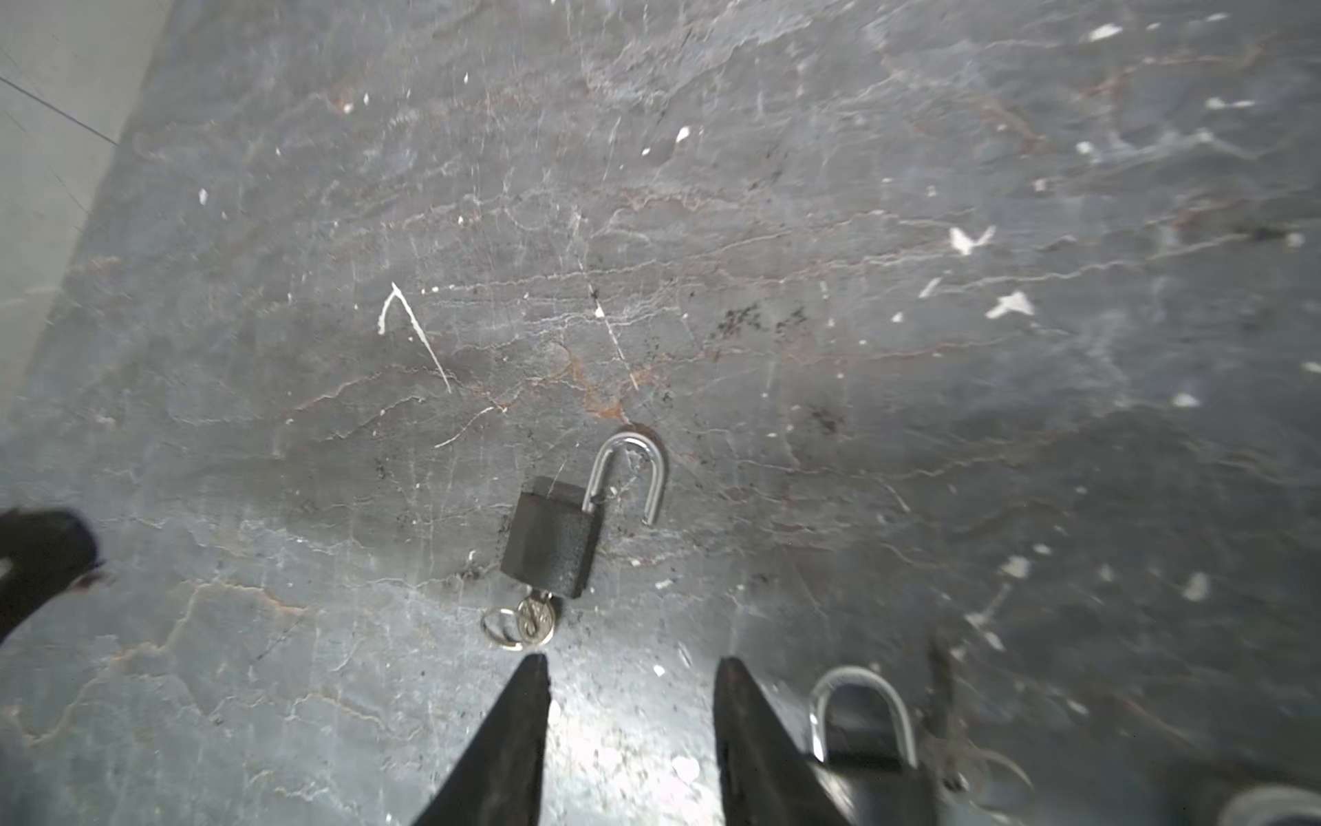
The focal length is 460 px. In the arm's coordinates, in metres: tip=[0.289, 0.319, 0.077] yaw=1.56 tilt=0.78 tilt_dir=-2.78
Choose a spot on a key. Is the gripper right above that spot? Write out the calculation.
Key: pixel (535, 620)
Going straight down, the gripper lands at: (694, 623)
Error right in the image ≈ -0.057 m
Error up in the image ≈ -0.002 m
Image right, in the arm's axes = (cos(yaw), sin(yaw)) = (cos(1.56), sin(1.56)) = (0.011, 1.000)
Image up, in the arm's axes = (-sin(yaw), cos(yaw)) = (-1.000, 0.011)
Move = error right * image right + error up * image up = -0.057 * (0.011, 1.000) + (-0.002) * (-1.000, 0.011) = (0.001, -0.057) m
Target = tip + move = (0.289, 0.319) + (0.001, -0.057) = (0.290, 0.262) m
Length of the move = sqrt(0.001^2 + (-0.057)^2) = 0.057 m
Lined up (within 0.02 m)? 0.057 >= 0.02, so no
